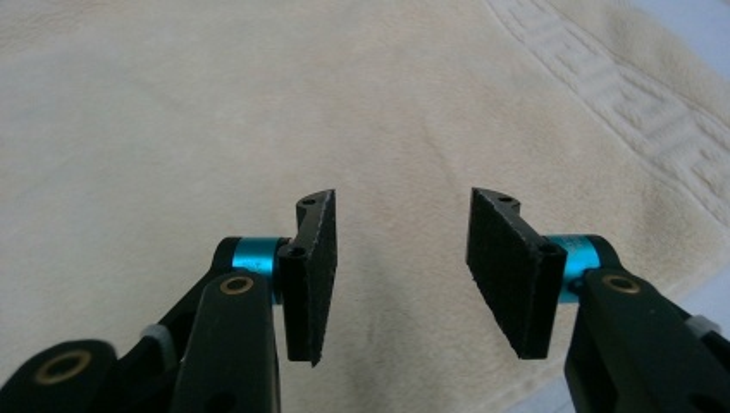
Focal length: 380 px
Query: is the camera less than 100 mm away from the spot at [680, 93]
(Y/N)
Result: N.
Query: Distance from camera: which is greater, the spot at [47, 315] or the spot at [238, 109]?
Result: The spot at [238, 109], by depth.
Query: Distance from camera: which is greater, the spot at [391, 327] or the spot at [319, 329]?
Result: It would be the spot at [391, 327].
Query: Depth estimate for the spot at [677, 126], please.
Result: 199 mm from the camera.
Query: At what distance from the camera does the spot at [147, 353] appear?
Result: The spot at [147, 353] sits about 61 mm away.
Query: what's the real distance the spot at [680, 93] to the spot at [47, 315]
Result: Just about 329 mm.
